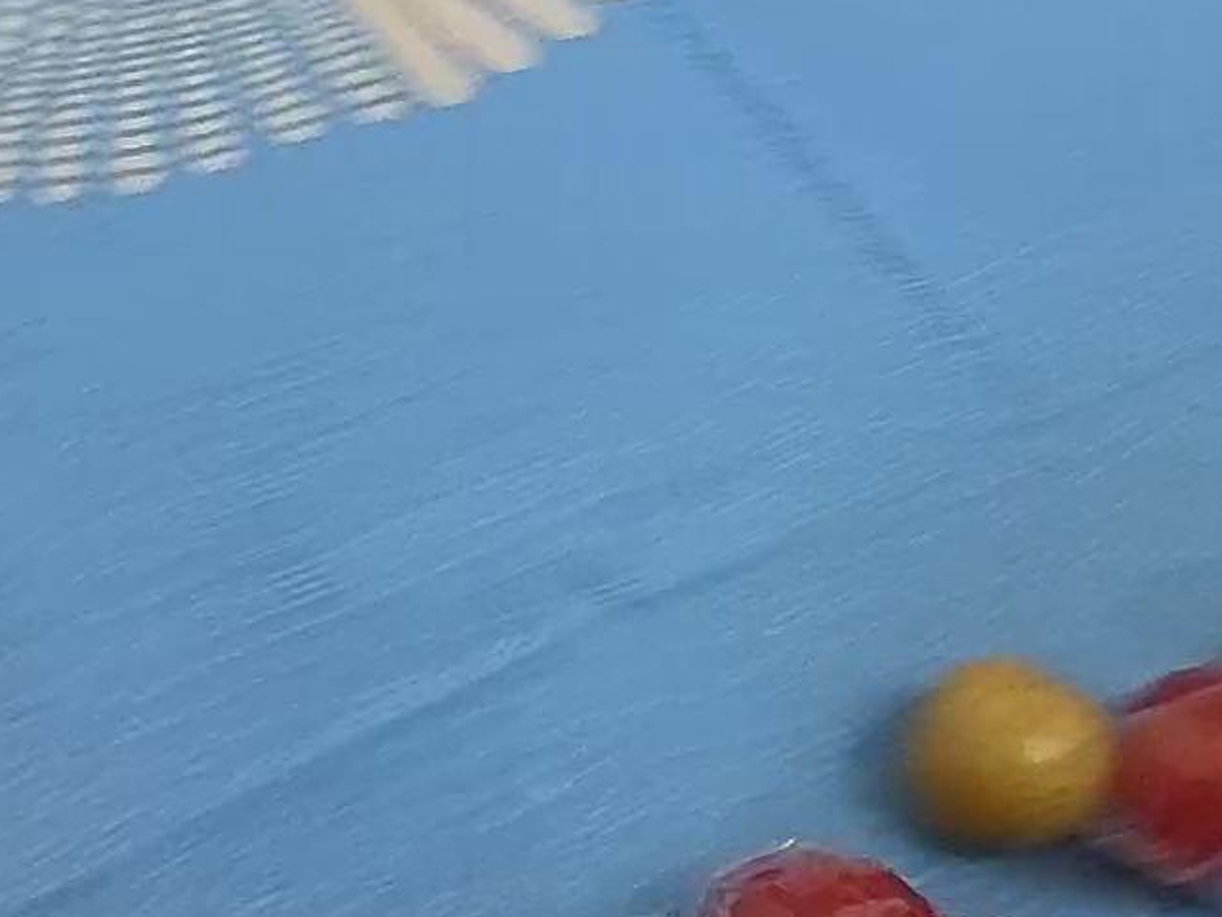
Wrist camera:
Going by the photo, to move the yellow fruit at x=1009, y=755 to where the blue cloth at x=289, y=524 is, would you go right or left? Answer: left
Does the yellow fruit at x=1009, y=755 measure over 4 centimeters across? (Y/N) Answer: N
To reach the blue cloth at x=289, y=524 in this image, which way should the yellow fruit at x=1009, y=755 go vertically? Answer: up
